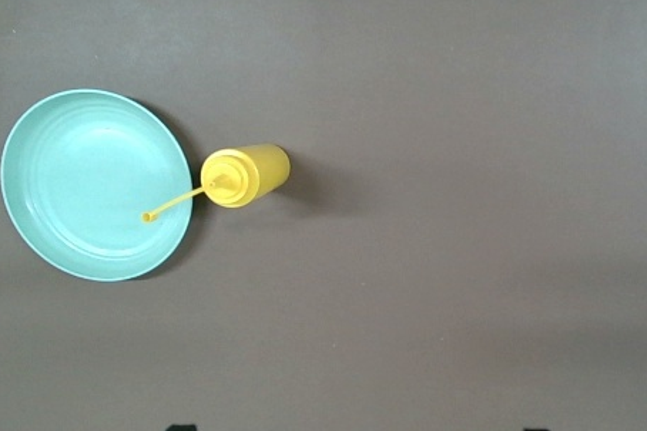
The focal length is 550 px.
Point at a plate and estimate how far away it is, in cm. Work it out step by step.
Pixel: (91, 160)
Edges: (25, 114), (167, 255)
Apparent span = √((167 − 25)² + (255 − 114)²) = 200 px
Actual span ≈ 19.8 cm
Depth = focal length × actual span ÷ apparent span = 550 × 19.8 ÷ 200 = 54.5 cm
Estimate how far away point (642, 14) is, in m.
0.54
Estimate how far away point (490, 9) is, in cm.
54.5
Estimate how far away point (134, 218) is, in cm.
58.9
